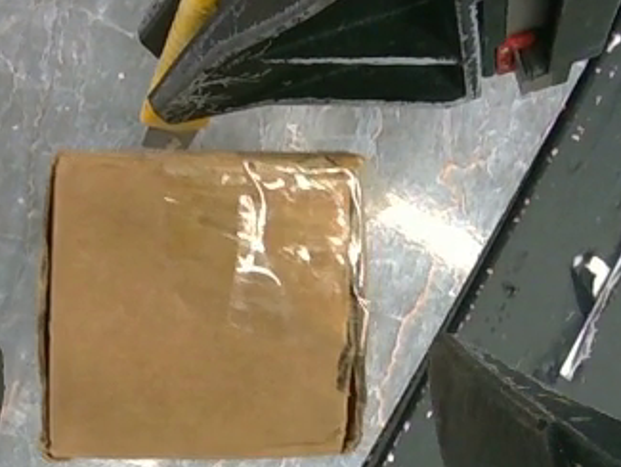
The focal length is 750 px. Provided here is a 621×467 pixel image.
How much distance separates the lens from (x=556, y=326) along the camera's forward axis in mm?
427

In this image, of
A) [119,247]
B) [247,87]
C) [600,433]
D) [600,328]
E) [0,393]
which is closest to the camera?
[600,433]

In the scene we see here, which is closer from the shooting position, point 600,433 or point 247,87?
point 600,433

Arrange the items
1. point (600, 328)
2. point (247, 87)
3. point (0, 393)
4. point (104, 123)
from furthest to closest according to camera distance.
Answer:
1. point (600, 328)
2. point (104, 123)
3. point (247, 87)
4. point (0, 393)

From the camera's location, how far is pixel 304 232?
0.568 feet

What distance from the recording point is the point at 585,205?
17.15 inches

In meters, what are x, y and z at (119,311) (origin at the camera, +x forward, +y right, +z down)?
(0.165, -0.043, 0.017)

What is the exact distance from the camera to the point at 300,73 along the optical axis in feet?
0.61

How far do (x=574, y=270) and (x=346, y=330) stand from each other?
0.954 feet

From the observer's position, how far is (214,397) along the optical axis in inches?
6.61

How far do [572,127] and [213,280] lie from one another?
1.066ft

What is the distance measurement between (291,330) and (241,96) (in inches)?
2.42

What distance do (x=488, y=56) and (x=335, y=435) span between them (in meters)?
0.09

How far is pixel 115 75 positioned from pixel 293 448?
282 millimetres

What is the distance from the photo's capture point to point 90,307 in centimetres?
16.3

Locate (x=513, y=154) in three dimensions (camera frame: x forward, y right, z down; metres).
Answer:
(0.433, 0.111, -0.044)

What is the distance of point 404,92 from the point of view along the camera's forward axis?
18.6 centimetres

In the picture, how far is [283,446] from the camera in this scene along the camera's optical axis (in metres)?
0.17

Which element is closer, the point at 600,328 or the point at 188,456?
the point at 188,456

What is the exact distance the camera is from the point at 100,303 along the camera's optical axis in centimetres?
16.4

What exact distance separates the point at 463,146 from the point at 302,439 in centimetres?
28.6

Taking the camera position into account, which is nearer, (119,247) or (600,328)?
(119,247)

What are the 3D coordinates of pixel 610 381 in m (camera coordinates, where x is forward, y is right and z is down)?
(0.429, 0.163, 0.082)
